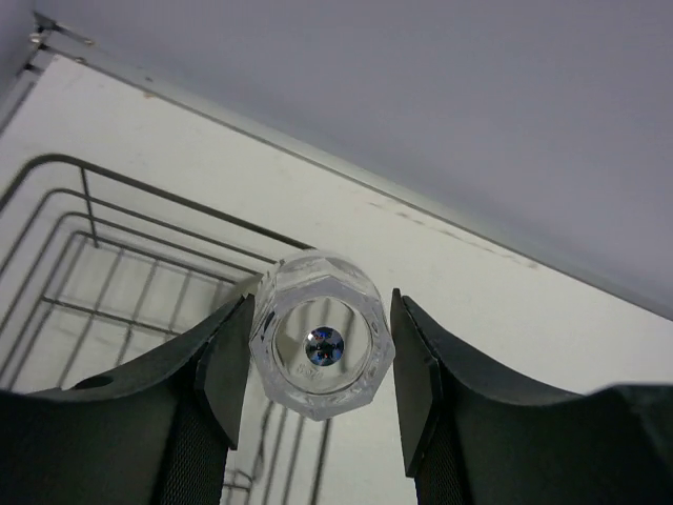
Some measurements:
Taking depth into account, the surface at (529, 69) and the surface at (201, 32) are 12.0 in apart.
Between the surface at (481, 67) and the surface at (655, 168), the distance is 9.5 in.
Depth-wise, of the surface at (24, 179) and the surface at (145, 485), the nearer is the surface at (145, 485).
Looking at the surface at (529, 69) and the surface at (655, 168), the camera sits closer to the surface at (529, 69).
